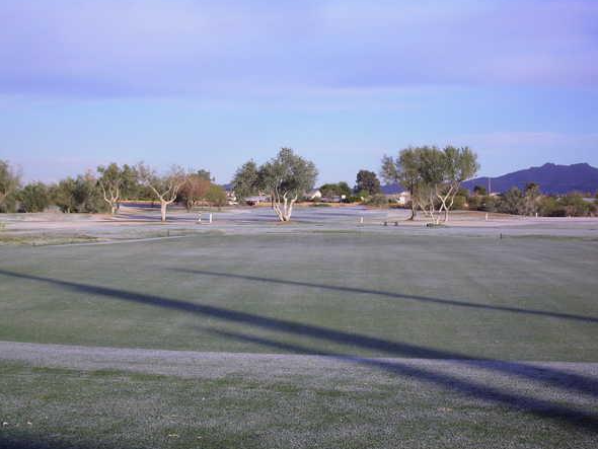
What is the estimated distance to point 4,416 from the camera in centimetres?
621

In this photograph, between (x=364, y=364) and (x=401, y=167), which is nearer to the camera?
(x=364, y=364)

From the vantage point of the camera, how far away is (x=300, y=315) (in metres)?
13.9

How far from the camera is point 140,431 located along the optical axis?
5.72 metres

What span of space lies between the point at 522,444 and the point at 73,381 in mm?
4800

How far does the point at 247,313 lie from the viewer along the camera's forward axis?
46.5 feet

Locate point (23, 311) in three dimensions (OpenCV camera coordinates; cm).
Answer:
(-590, 187, 1467)

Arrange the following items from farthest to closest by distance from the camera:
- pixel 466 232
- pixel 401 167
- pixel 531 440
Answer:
pixel 401 167
pixel 466 232
pixel 531 440

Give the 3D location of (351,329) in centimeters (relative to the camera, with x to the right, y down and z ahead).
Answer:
(96, 194, 1253)

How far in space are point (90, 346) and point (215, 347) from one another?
6.76 feet

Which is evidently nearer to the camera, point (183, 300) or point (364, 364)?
point (364, 364)

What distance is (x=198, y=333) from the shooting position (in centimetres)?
1226

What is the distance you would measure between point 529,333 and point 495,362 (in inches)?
123

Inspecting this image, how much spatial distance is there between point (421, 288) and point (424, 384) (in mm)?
10266

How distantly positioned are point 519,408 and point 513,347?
488cm

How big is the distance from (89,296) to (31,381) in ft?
30.3

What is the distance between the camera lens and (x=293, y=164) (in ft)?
202

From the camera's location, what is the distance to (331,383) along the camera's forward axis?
7.53 meters

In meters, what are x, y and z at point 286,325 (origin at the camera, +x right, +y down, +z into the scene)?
(-0.24, 1.93, 12.96)

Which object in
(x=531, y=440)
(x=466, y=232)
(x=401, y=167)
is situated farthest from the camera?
(x=401, y=167)

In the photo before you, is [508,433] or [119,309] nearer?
[508,433]

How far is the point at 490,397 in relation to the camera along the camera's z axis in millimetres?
6818

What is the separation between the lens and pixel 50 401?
6.67 meters
